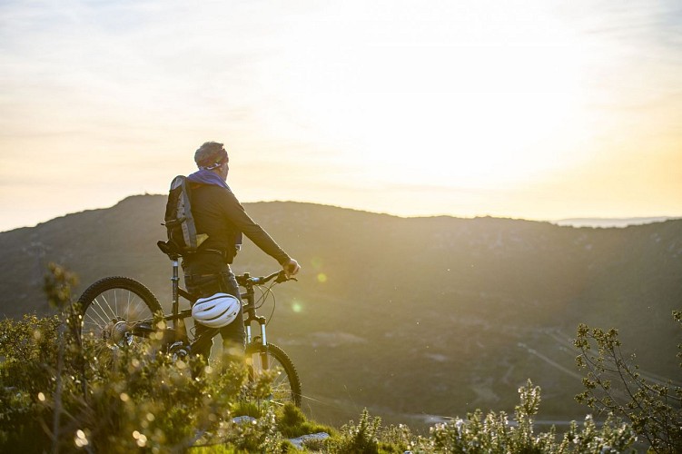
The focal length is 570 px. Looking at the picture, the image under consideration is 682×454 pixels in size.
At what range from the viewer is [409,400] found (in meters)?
66.4

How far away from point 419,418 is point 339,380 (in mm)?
11838

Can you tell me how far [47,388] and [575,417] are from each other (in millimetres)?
65395

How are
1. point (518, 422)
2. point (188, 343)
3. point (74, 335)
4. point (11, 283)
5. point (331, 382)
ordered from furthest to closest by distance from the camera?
point (11, 283), point (331, 382), point (188, 343), point (518, 422), point (74, 335)

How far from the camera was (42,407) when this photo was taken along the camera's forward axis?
12.0 ft

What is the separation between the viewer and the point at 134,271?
252 ft

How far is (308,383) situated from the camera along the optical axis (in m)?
61.8

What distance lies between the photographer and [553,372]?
73.4m

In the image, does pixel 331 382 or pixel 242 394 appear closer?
pixel 242 394

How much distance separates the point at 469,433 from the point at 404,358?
75.8m

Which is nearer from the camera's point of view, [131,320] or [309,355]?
[131,320]

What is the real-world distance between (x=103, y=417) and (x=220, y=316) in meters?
2.18

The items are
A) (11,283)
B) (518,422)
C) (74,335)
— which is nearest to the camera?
(74,335)

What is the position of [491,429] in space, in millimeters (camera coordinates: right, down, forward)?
(1152, 1550, 4363)

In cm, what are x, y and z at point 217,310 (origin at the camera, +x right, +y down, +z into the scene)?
(-130, 87, 599)

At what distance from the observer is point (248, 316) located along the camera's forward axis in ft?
24.5

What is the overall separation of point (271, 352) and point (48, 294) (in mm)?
4398

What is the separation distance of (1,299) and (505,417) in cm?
8252

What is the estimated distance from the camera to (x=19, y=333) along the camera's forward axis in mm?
8273

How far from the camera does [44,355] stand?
16.6ft

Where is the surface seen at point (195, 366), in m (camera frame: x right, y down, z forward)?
(-0.91, 0.87, 3.56)

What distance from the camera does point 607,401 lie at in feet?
30.4

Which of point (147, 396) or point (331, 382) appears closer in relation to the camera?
point (147, 396)
